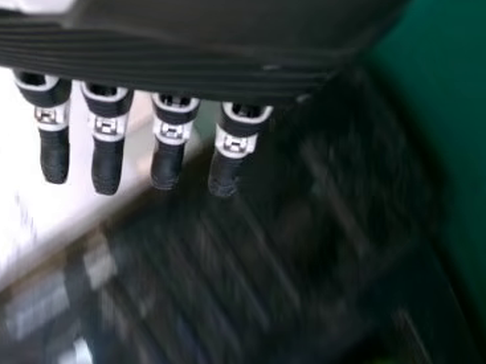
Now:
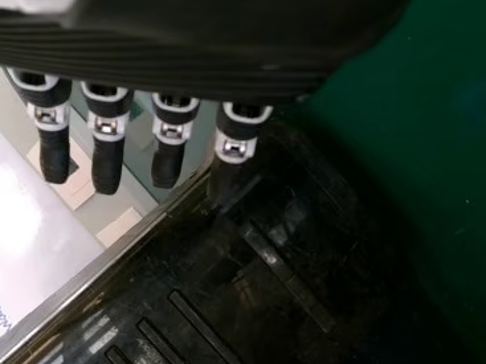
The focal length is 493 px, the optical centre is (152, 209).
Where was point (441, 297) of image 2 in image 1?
[464, 255]
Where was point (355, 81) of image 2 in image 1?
[422, 37]
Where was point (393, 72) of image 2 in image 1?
[457, 33]
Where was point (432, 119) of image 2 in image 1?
[483, 80]
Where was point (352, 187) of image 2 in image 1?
[403, 135]
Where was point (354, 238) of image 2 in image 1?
[397, 180]
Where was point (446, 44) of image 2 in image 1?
out of view
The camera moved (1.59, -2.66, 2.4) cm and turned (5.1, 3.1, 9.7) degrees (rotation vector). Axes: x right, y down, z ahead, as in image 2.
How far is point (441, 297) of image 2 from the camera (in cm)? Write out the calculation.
In image 1: (464, 255)
Lens distortion: too large to triangulate
Estimated depth: about 23.2 cm
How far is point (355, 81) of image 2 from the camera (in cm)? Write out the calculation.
In image 1: (422, 37)
Lens distortion: too large to triangulate
Estimated depth: about 18.8 cm
